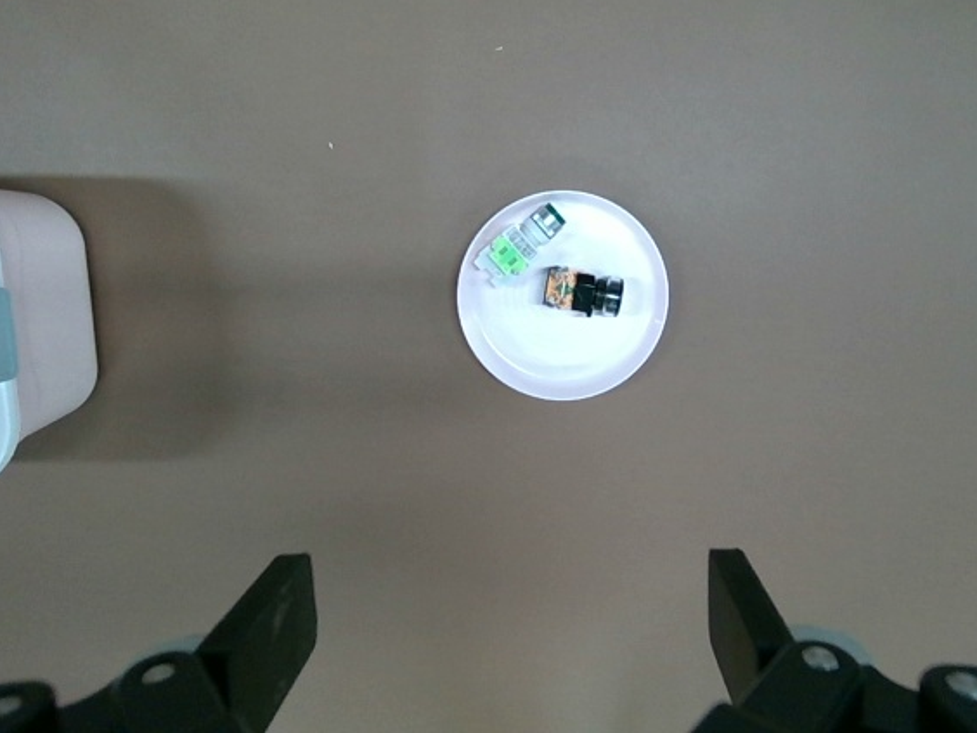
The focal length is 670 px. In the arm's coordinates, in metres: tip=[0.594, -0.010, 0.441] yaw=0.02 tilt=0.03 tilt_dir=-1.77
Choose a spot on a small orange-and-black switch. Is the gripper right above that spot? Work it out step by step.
Small orange-and-black switch: at (581, 293)
Going straight down, the gripper lands at: (541, 316)
Error right in the picture ≈ 0.034 m
Error up in the picture ≈ 0.021 m
Picture right, in the arm's axes = (cos(yaw), sin(yaw)) = (cos(0.02), sin(0.02)) = (1.000, 0.020)
Picture up, in the arm's axes = (-sin(yaw), cos(yaw)) = (-0.020, 1.000)
Move = error right × picture right + error up × picture up = 0.034 × (1.000, 0.020) + 0.021 × (-0.020, 1.000) = (0.034, 0.022) m
Goal = tip + move = (0.594, -0.010) + (0.034, 0.022) = (0.628, 0.012) m
Length of the move = √(0.034² + 0.022²) = 0.040 m
Lined up (within 0.02 m)? 0.040 ≥ 0.02, so no
